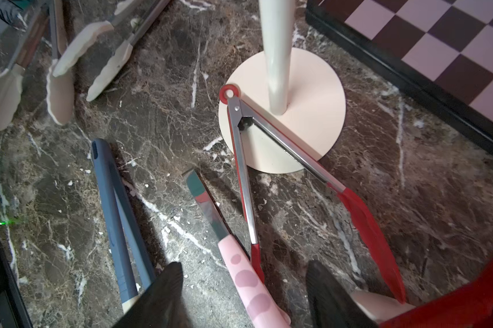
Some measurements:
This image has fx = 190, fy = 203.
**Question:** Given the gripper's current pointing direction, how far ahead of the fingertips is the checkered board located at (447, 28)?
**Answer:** 5.7 in

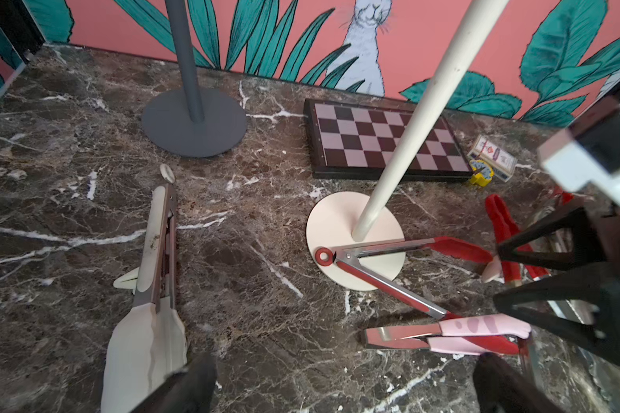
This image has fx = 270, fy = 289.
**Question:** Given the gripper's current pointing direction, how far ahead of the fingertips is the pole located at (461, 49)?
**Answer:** 5.3 in

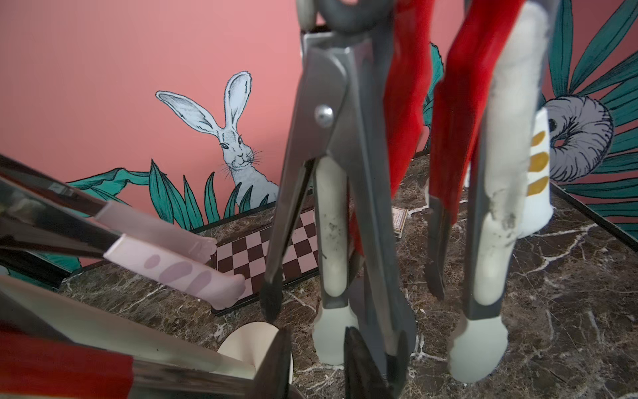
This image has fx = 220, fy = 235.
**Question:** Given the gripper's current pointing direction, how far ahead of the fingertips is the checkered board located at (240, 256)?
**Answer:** 12.0 in

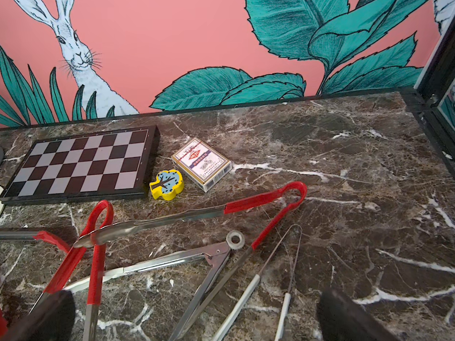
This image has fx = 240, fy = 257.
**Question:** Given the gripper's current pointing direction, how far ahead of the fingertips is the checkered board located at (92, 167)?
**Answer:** 12.9 in

